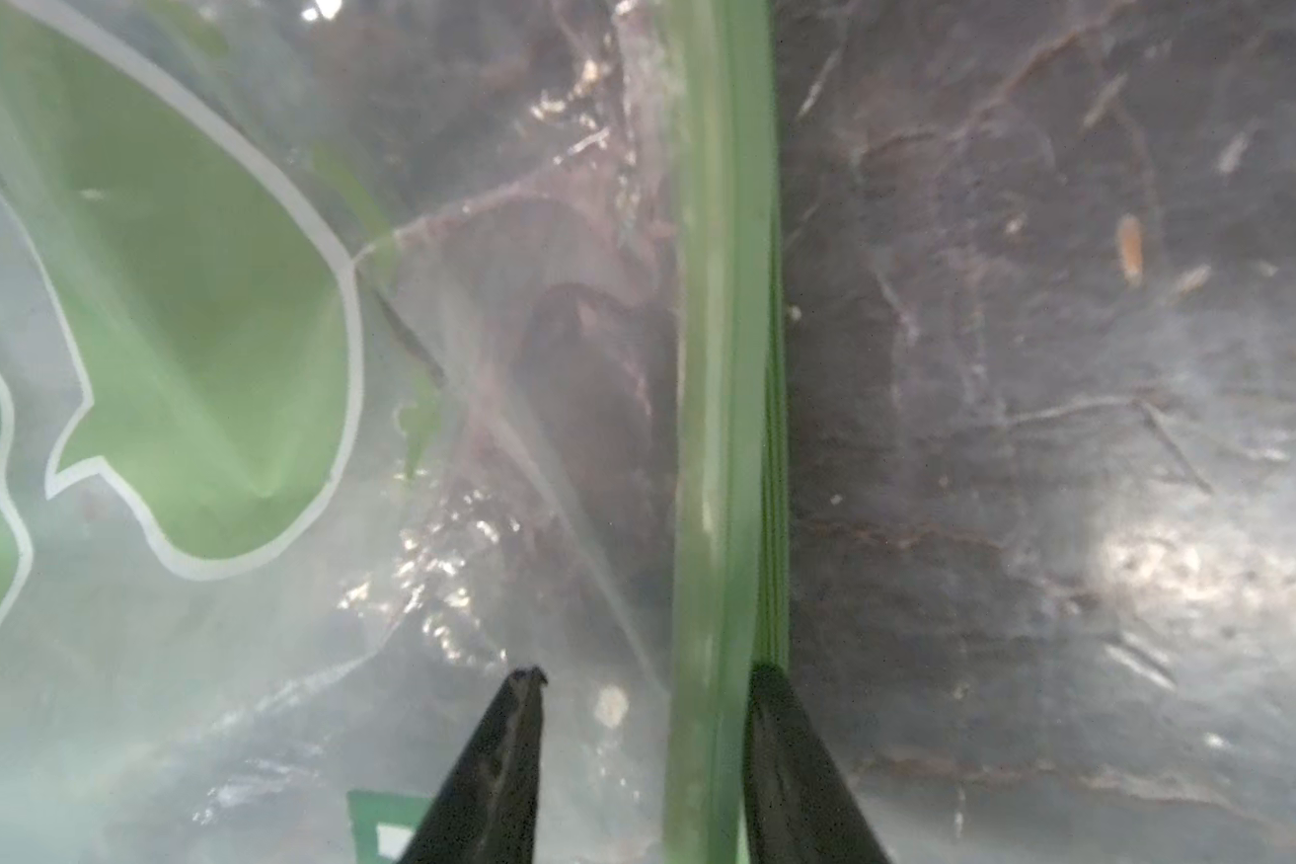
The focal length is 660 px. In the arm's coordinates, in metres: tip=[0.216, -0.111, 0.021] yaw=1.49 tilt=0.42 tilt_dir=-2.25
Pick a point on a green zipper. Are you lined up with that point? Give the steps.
Green zipper: at (741, 595)
Spot straight below the gripper: (654, 671)
Offset right in the picture ≈ 0.014 m
Offset up in the picture ≈ 0.019 m
Picture right, in the arm's axes = (cos(yaw), sin(yaw)) = (cos(1.49), sin(1.49)) = (0.081, 0.997)
Picture up, in the arm's axes = (-sin(yaw), cos(yaw)) = (-0.997, 0.081)
Move = offset right × picture right + offset up × picture up = 0.014 × (0.081, 0.997) + 0.019 × (-0.997, 0.081) = (-0.018, 0.015) m
Target = tip + move = (0.216, -0.111) + (-0.018, 0.015) = (0.198, -0.096) m
Length of the move = √((-0.018)² + 0.015²) = 0.023 m
Lined up (within 0.02 m)? 0.023 ≥ 0.02, so no
